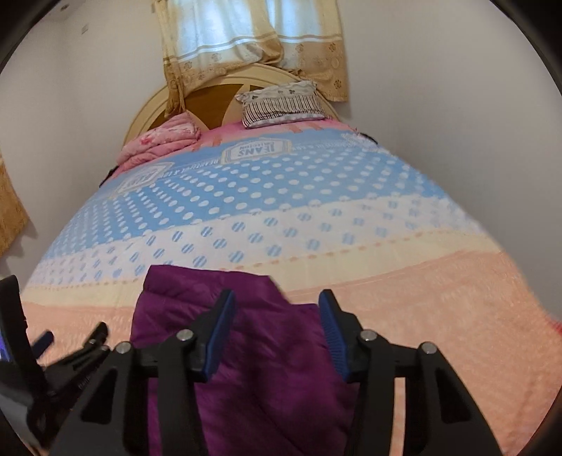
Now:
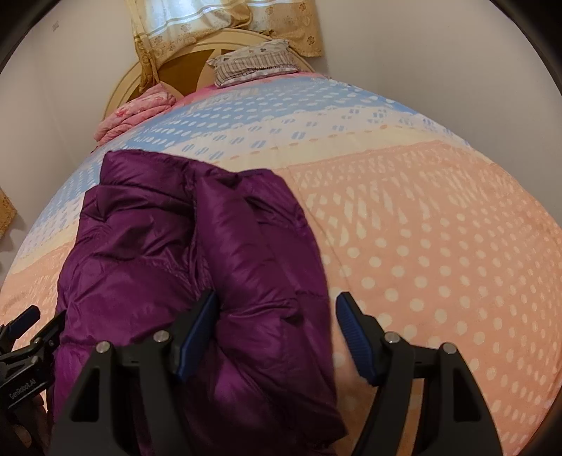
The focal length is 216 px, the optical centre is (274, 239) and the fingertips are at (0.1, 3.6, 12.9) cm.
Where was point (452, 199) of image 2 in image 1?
[459, 321]
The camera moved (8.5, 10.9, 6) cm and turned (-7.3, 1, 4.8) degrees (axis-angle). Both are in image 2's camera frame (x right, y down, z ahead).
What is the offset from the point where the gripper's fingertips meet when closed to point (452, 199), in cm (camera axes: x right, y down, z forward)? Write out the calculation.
Same point in image 1: (459, 321)
Lens distortion: too large to triangulate
Depth by eye ≈ 16.2 cm
Right of the camera ≈ 18.3 cm
Down from the camera ≈ -4.0 cm
Offset = (right, down, depth) − fingertips = (18.3, -4.0, 16.2) − (0.1, 3.6, 12.9) = (18.2, -7.6, 3.3) cm
Is that point where the fingertips would close? no
